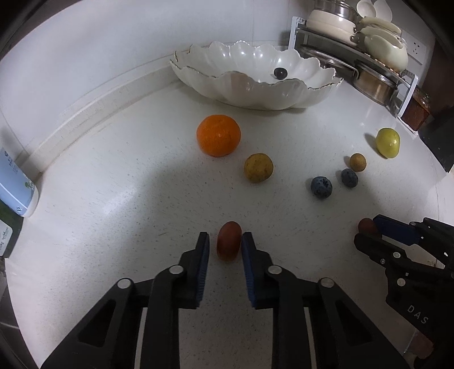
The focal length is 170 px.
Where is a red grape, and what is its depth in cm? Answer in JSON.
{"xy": [229, 240], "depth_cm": 11.9}
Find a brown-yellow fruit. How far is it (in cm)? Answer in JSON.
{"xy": [258, 167], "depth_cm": 14.8}
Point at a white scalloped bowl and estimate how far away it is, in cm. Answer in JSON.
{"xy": [255, 93], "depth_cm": 17.2}
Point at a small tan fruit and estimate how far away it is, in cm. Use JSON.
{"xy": [357, 162], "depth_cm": 16.0}
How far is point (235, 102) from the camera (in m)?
0.199
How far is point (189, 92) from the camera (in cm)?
26.5
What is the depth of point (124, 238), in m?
0.132
